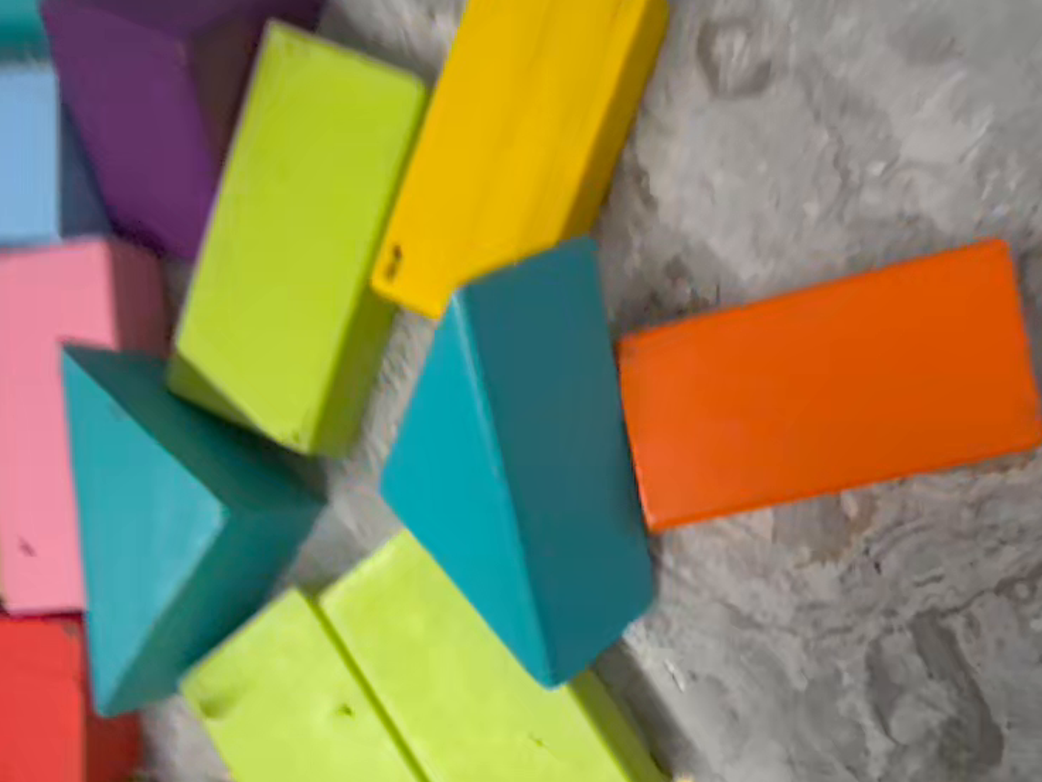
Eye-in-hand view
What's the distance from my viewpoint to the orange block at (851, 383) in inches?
approx. 5.6 inches
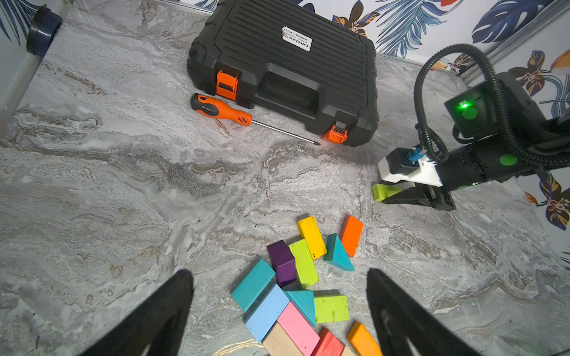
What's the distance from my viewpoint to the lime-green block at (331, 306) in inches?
approx. 11.6 inches
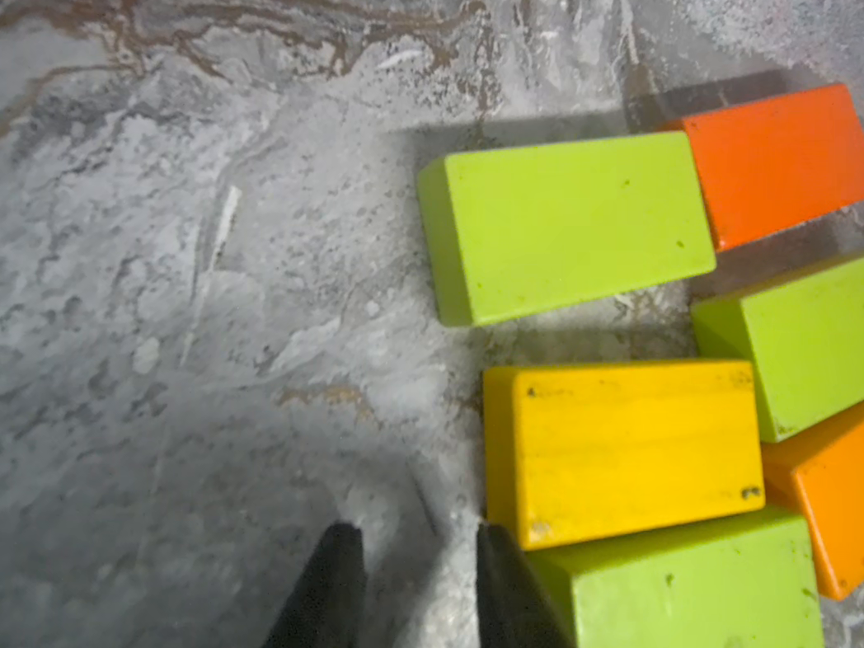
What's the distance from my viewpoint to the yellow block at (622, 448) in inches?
approx. 3.9 inches
